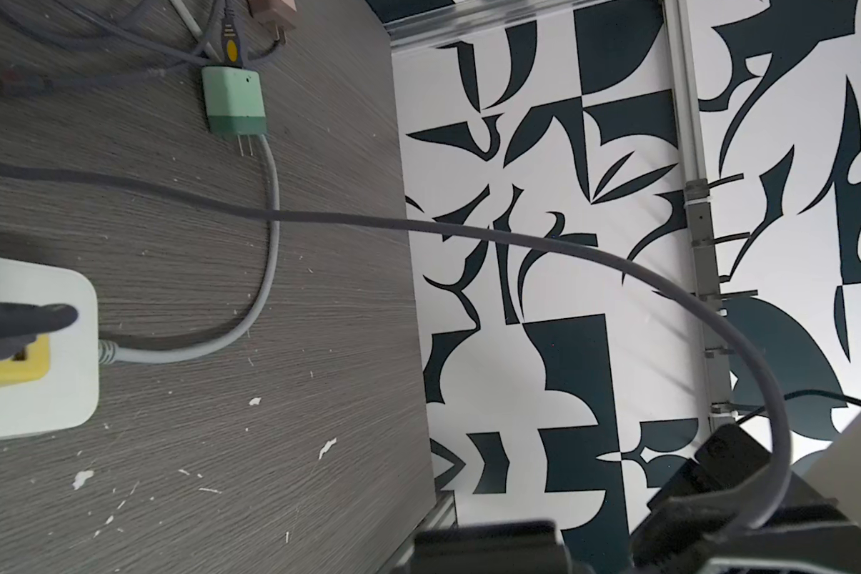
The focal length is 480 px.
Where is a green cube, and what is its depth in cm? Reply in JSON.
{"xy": [234, 103], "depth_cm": 36.7}
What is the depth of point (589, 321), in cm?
77.1
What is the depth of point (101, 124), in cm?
28.6
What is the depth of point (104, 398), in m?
0.27
